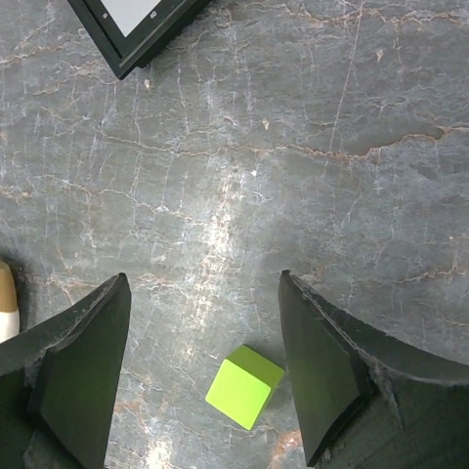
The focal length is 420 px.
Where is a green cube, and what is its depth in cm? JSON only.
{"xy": [248, 376], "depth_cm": 18.9}
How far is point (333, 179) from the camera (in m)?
0.194
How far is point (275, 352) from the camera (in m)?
0.209
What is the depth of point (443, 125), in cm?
17.6
